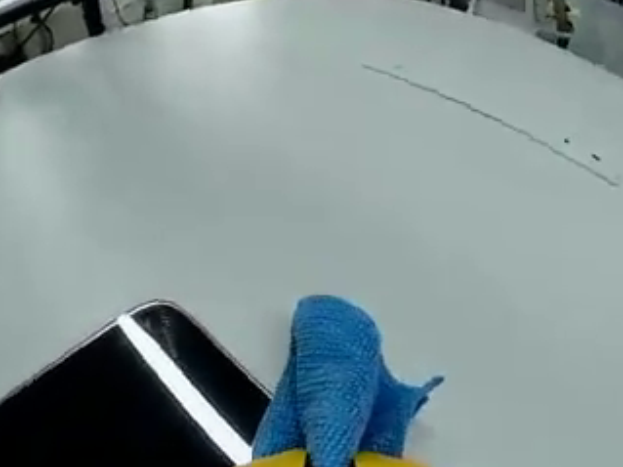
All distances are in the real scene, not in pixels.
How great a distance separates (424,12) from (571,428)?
86.1 centimetres

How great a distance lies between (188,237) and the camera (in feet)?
0.662

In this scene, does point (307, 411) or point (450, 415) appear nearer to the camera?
point (307, 411)

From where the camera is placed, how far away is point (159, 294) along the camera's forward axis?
0.569 ft

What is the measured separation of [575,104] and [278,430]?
0.523 meters

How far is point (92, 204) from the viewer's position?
22.1 centimetres

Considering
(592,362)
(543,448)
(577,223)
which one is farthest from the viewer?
(577,223)

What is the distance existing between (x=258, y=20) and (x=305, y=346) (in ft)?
2.010

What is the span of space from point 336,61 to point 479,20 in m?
0.592

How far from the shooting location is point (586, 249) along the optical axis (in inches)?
8.47

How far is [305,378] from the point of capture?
11.1cm

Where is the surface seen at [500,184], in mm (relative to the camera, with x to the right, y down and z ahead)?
(129, -35, 259)

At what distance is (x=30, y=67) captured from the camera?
47.1cm

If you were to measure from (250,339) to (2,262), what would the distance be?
15.2cm

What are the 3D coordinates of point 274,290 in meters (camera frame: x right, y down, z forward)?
(-0.016, 0.025, 0.179)

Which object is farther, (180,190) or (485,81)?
(485,81)

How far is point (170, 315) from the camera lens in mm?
159

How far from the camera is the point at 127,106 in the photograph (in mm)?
327

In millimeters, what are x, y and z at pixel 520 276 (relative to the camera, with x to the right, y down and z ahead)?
(108, 20, 194)

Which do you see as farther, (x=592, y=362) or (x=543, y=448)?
(x=592, y=362)

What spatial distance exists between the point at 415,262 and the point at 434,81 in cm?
28.5

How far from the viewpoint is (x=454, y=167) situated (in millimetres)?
269

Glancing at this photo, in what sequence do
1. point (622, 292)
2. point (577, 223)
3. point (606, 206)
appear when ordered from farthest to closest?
point (606, 206) → point (577, 223) → point (622, 292)
